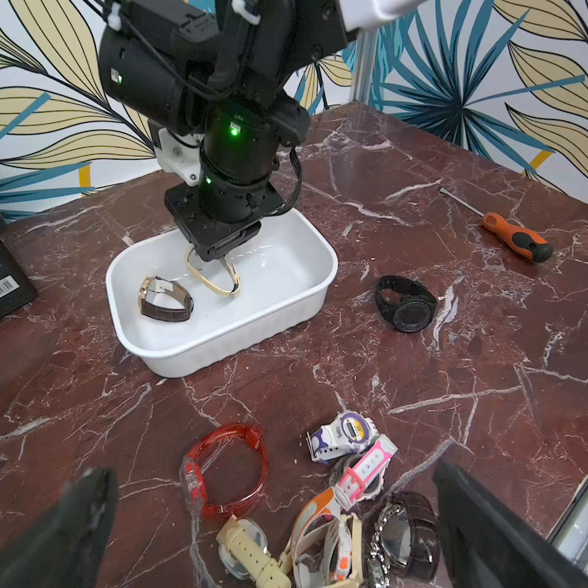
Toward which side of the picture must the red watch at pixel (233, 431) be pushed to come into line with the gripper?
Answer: Right.
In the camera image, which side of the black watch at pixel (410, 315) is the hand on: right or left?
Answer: Left.
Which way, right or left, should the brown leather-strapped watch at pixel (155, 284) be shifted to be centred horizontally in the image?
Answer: Right.
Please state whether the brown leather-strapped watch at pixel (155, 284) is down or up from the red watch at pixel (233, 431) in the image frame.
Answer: Up.
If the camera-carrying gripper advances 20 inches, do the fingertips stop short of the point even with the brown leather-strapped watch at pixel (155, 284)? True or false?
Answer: False.
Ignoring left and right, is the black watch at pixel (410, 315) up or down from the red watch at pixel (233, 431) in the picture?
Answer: Up.
